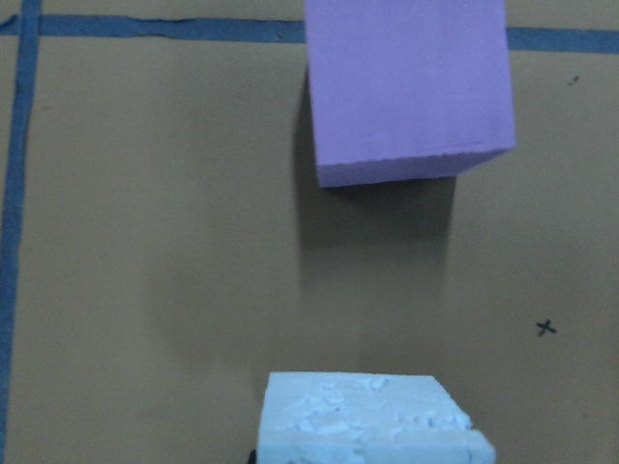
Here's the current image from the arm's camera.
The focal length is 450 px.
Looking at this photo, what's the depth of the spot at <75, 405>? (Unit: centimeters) 21.2
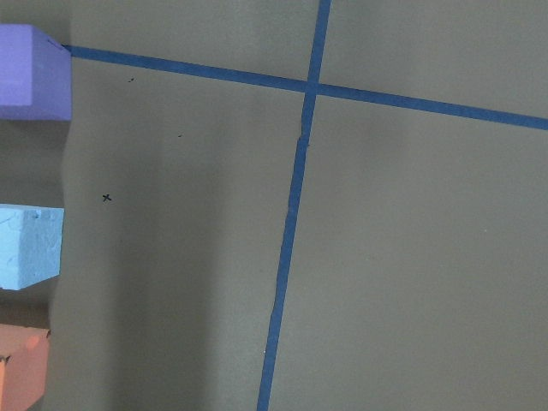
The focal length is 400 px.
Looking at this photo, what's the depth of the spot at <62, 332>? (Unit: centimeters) 35.8
